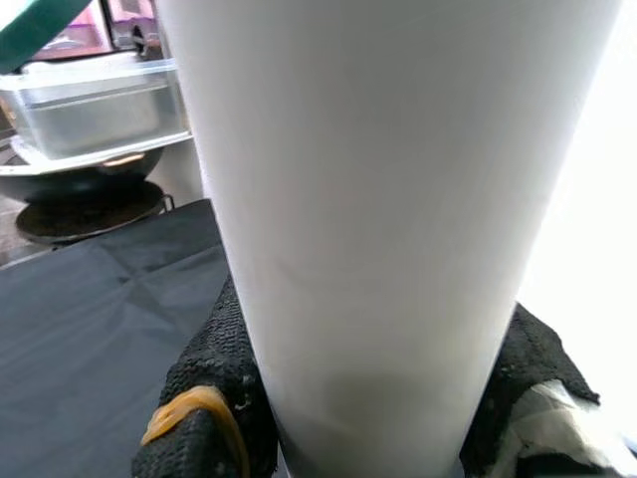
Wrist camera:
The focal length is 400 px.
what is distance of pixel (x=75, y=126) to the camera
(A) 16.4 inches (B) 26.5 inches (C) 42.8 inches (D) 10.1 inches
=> (B)
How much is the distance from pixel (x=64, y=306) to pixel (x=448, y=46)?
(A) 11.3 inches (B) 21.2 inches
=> (B)
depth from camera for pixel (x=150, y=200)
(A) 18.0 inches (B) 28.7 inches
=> (B)
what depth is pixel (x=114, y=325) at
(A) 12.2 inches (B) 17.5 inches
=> (B)
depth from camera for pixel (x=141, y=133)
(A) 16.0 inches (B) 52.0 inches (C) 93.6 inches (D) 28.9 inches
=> (D)
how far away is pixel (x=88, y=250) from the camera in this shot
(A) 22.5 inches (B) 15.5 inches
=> (A)
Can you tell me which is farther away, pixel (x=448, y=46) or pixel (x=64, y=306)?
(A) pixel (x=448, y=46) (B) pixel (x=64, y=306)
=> (B)
